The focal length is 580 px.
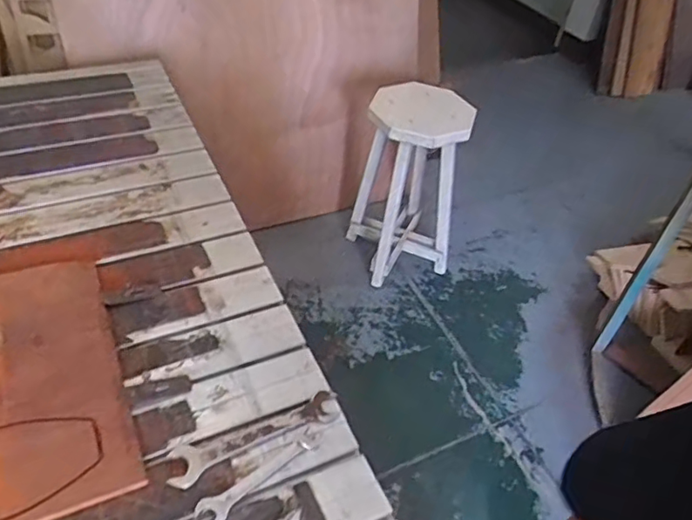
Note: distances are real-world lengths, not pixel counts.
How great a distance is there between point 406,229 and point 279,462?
1435mm

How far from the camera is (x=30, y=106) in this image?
140.1 centimetres

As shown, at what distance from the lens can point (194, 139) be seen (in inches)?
51.75

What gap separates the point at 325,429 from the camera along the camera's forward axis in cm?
84.3

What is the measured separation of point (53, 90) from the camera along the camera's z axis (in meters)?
1.468

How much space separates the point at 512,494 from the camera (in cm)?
157.6

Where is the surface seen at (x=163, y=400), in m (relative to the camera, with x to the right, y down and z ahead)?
(-0.270, 0.206, 0.853)

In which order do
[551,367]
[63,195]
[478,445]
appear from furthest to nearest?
1. [551,367]
2. [478,445]
3. [63,195]

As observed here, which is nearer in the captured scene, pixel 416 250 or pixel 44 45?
pixel 44 45

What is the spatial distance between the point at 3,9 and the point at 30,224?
105.9cm

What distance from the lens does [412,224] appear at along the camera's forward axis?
7.011 feet

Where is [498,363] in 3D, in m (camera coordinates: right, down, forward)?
(0.502, 0.341, 1.910)

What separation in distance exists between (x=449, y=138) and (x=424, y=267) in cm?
56.1

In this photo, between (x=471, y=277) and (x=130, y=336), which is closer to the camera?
(x=130, y=336)

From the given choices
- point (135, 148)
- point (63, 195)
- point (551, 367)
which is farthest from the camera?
point (551, 367)

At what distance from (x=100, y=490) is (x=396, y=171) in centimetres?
127.3

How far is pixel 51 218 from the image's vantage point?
1104 mm

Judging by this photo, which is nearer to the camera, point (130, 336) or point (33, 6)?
point (130, 336)

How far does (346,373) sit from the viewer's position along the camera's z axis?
182.5 centimetres

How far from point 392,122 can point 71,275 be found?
1073 mm

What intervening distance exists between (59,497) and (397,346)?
129.2 cm

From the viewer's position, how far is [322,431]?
840mm

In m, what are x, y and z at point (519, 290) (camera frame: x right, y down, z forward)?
(0.647, 0.112, 2.153)
